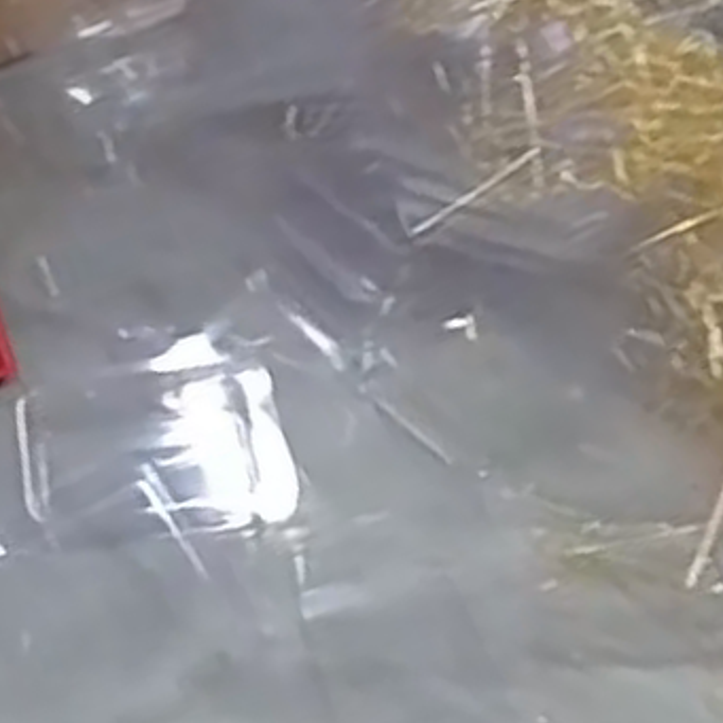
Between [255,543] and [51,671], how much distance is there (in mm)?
77

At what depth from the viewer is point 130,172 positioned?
61.6cm

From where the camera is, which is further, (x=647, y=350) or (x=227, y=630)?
(x=647, y=350)

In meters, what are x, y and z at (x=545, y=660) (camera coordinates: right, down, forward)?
(0.055, 0.090, 0.476)

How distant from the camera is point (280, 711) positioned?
0.454 metres

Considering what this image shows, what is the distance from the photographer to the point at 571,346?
0.549 metres

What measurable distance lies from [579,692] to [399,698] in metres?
0.054

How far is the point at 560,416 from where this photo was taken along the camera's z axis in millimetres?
542

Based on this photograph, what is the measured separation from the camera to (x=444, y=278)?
1.854 ft

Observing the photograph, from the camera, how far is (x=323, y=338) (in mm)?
558

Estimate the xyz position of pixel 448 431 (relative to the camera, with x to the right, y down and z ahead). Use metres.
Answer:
(0.030, 0.024, 0.545)

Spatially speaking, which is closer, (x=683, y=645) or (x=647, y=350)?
(x=683, y=645)

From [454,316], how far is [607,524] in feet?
0.317

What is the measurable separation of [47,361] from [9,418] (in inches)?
1.18

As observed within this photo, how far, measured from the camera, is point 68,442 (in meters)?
0.517

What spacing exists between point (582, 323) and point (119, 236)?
17.8cm

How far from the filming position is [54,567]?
485 millimetres

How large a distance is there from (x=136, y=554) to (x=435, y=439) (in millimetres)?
116

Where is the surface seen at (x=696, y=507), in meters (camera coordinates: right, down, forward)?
(0.108, 0.047, 0.515)

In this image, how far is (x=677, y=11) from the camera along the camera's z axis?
1.758 feet
